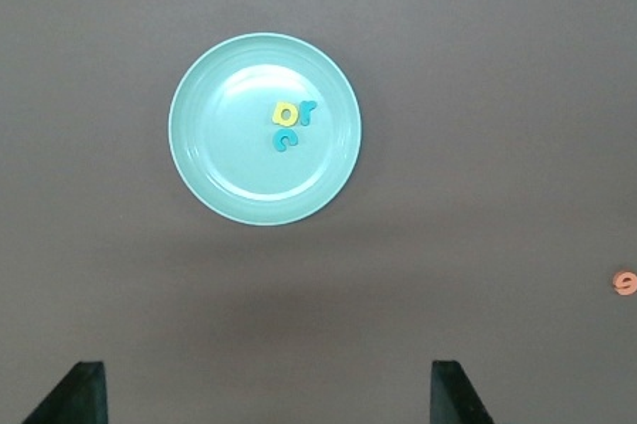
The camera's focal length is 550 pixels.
Q: Does the green plate fit in 0.4 meters of space side to side? (yes/no)
A: Yes
Q: So how far away from us is the green plate in this picture?
A: 0.584 meters
